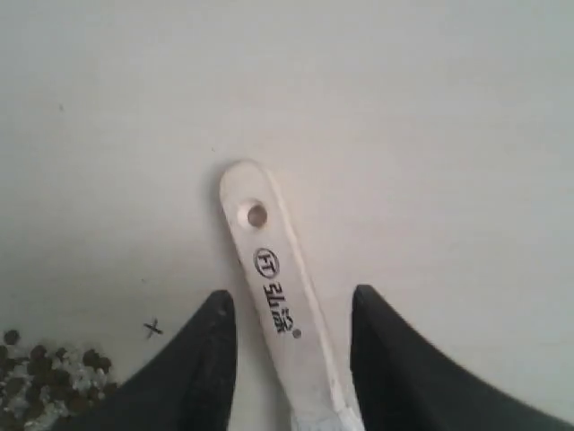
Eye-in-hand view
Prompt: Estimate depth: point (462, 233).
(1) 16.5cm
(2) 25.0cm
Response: 1

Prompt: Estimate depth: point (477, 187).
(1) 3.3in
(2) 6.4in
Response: 2

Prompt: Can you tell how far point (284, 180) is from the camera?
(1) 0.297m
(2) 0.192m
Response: 2

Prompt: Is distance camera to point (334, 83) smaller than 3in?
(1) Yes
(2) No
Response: 2

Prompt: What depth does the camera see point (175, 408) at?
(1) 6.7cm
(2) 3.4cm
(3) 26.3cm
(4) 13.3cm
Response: 1

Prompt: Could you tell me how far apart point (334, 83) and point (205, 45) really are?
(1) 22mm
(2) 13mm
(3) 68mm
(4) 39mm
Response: 3

